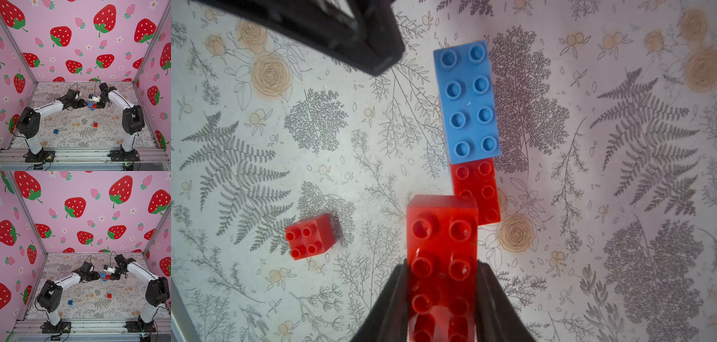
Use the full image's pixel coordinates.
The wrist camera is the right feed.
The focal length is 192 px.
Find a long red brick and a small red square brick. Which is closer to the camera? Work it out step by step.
Long red brick: at (442, 231), depth: about 7.9 cm
Small red square brick: at (309, 236), depth: about 18.1 cm
Comparison: 7.9 < 18.1
Answer: long red brick
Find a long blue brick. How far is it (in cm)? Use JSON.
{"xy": [467, 100], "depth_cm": 11.2}
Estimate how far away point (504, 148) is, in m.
0.193
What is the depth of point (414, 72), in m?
0.186
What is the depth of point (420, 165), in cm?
19.4
